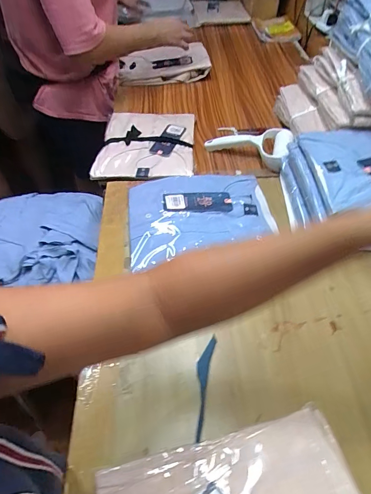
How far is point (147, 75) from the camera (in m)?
0.95
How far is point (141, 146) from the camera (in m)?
0.71
